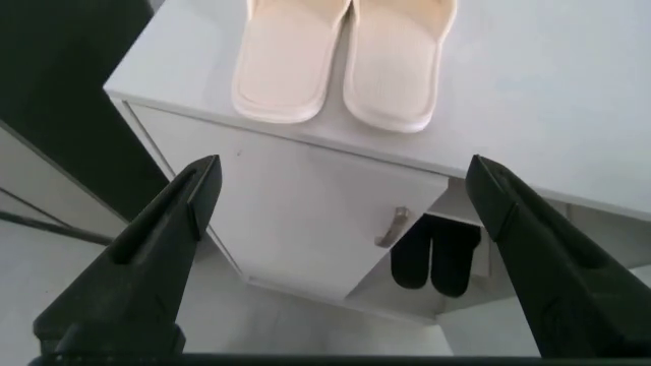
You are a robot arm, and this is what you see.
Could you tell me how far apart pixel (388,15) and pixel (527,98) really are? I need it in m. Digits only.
0.178
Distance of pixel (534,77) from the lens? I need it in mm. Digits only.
386
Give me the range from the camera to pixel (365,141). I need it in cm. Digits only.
29.2
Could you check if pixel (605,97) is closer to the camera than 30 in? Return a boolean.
true
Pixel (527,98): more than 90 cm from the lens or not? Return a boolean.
false
